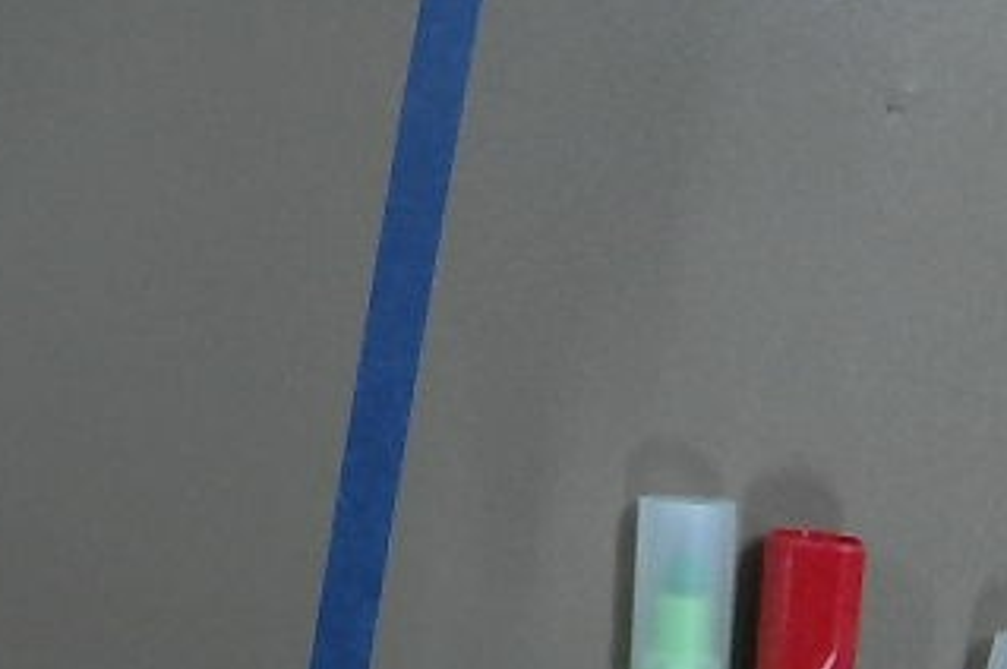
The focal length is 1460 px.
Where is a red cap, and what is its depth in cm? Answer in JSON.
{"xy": [809, 601], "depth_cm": 22.8}
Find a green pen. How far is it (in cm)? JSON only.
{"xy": [683, 579], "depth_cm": 23.4}
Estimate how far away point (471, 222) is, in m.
0.24
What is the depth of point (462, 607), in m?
0.24
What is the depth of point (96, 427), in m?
0.25
